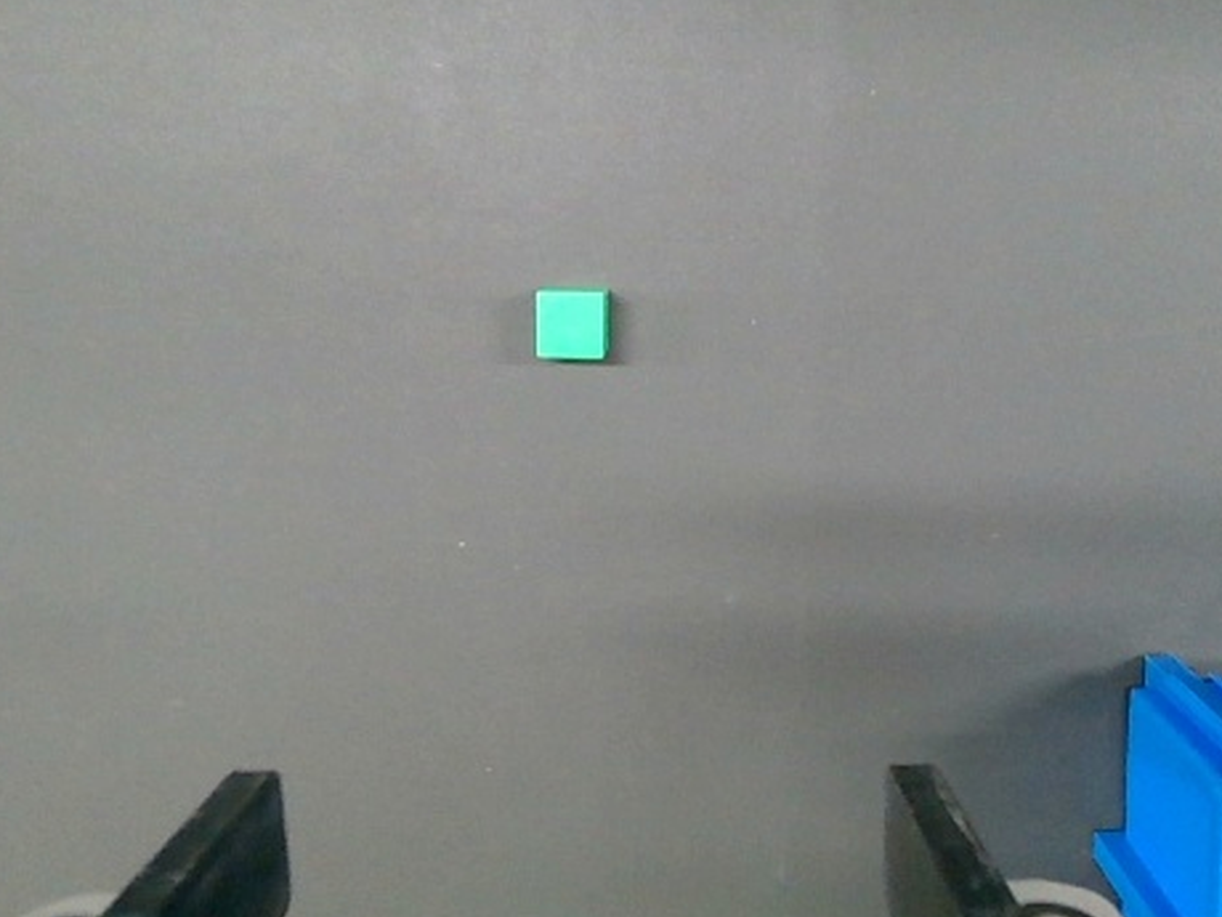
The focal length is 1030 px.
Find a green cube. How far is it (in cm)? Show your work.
Pixel: (572, 317)
Edges: (537, 325), (607, 325)
Size in the image = 607 − 537 = 70 px
Real size ≈ 3.8 cm
Depth = focal length × real size ÷ size in the image = 1030 × 3.8 ÷ 70 = 55.9 cm
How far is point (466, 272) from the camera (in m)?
0.568
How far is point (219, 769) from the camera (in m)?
0.627
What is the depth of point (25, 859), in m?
0.644
